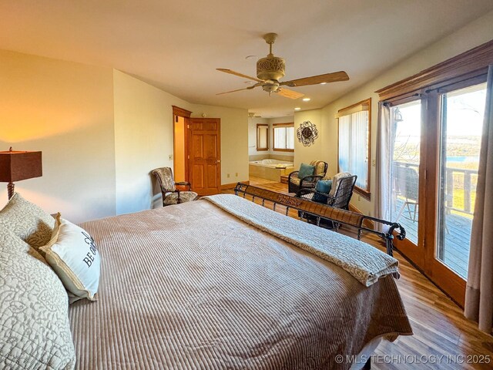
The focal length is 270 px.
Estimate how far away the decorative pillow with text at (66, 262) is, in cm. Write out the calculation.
Opposite edges: (53, 229), (97, 297)
True span ≈ 34.4 cm
Span in the image = √((97 − 53)² + (297 − 229)²) = 81 px
Depth = focal length × true span ÷ span in the image = 270 × 34.4 ÷ 81 = 114.7 cm
